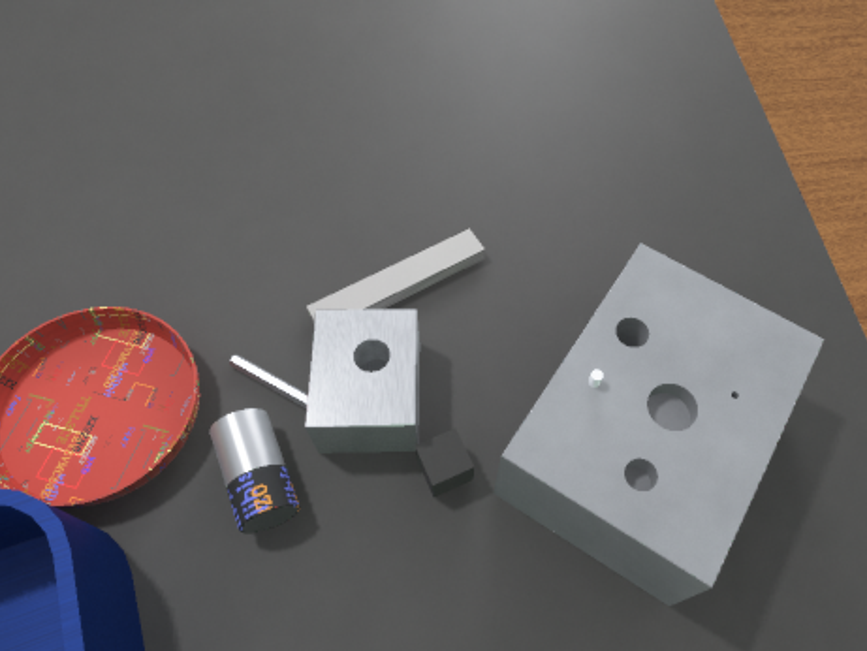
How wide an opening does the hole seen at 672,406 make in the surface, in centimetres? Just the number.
2.7
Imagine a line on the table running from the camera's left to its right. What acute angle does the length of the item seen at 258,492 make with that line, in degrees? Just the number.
67
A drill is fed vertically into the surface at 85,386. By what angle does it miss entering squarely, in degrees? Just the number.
0
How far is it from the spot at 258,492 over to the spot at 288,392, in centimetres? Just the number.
7.3
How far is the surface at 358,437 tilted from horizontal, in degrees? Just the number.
90
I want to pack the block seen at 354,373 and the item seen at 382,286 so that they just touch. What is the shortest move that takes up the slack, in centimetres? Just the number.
0.5
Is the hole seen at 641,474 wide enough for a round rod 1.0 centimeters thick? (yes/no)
yes
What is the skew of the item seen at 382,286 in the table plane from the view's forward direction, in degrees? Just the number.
62
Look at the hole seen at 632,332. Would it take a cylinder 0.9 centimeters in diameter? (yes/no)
yes
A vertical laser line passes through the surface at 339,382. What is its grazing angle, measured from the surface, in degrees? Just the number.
90
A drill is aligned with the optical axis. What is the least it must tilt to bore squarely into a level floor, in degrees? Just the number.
29
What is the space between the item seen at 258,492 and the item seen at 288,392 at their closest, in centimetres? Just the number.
1.9
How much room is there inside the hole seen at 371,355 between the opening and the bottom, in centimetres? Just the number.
2.7
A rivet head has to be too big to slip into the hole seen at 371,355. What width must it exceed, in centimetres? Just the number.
2.1
